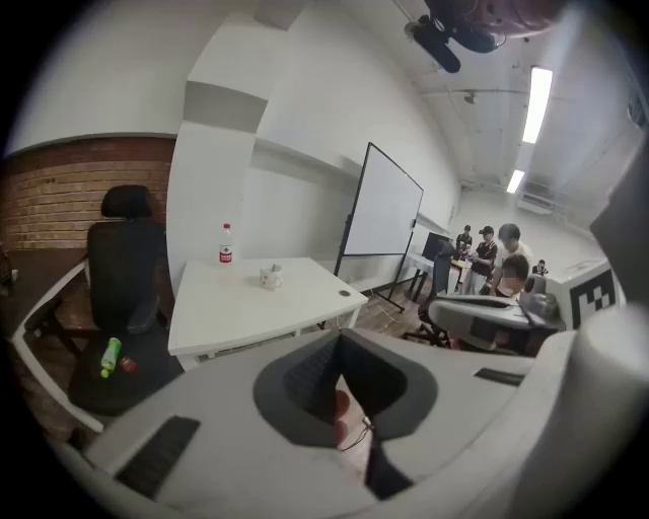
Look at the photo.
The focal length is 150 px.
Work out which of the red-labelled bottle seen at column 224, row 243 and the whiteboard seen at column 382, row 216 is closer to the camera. The red-labelled bottle.
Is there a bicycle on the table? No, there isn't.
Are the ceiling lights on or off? They are on.
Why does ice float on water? Ice is less dense than liquid water.
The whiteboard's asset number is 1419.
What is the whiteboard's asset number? 1419
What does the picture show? A fisheye view of a white-walled room with a white table holding a bottle and a cup, a black office chair, a whiteboard and several people in the background.
